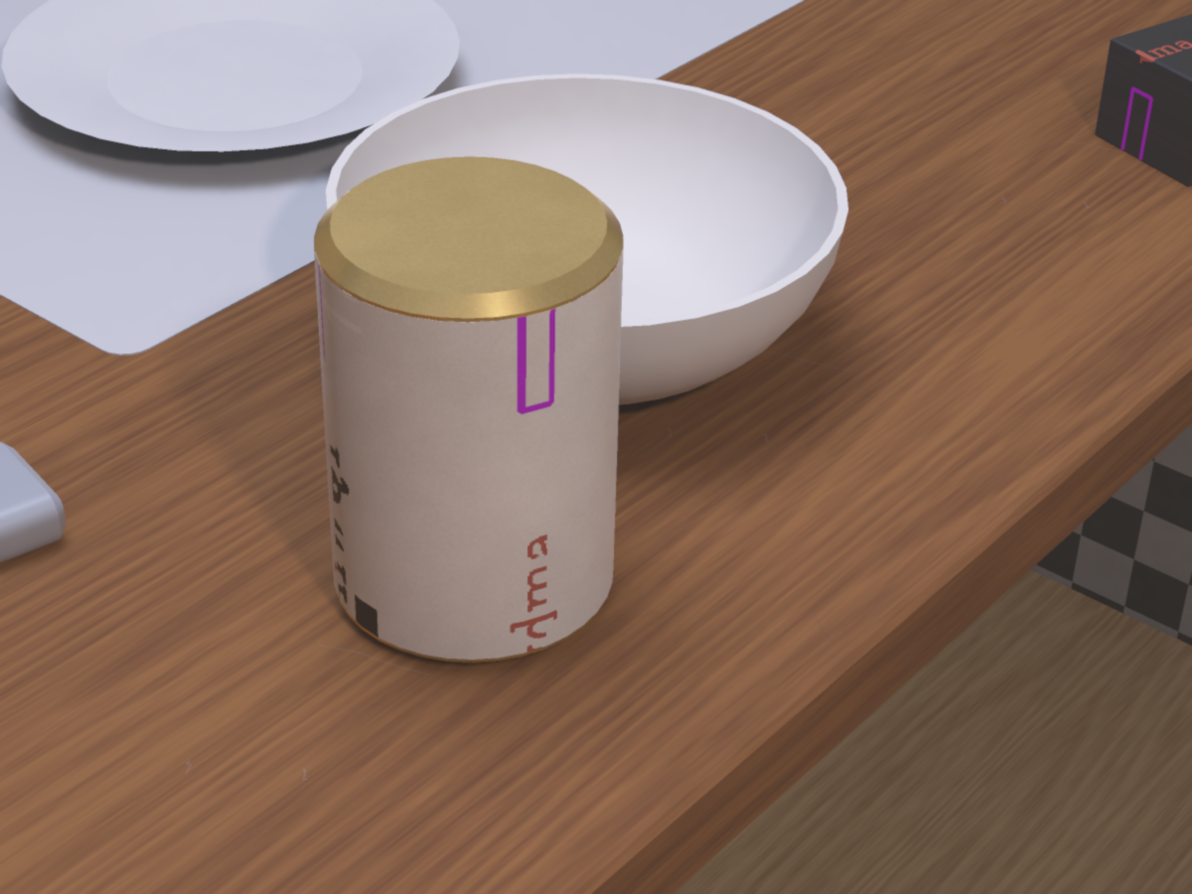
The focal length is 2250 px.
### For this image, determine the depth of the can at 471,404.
52.1 centimetres

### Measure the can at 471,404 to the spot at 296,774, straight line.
9.9 centimetres

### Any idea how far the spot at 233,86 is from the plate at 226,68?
1.6 centimetres

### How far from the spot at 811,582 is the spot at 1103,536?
144.3 centimetres

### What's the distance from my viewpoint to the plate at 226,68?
83.8 centimetres

